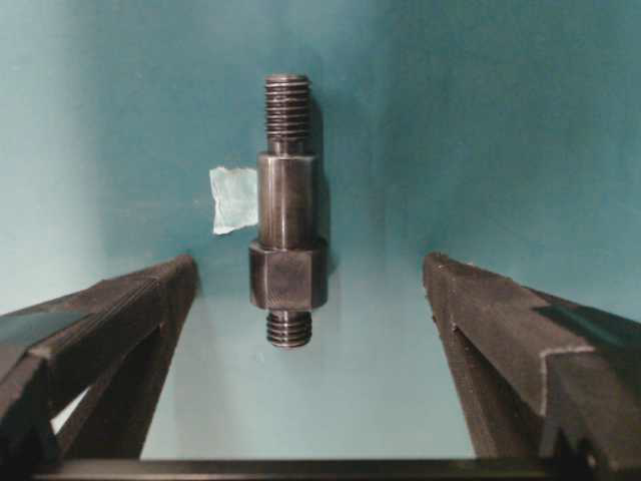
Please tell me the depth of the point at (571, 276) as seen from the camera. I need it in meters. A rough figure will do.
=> About 0.18 meters
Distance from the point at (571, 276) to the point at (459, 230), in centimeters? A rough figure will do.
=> About 4 centimeters
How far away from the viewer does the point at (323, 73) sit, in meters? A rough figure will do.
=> About 0.15 meters
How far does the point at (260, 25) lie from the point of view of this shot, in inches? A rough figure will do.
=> About 6 inches
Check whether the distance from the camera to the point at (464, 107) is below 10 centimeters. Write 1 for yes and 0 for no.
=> 0
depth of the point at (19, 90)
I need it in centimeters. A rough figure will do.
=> About 15 centimeters
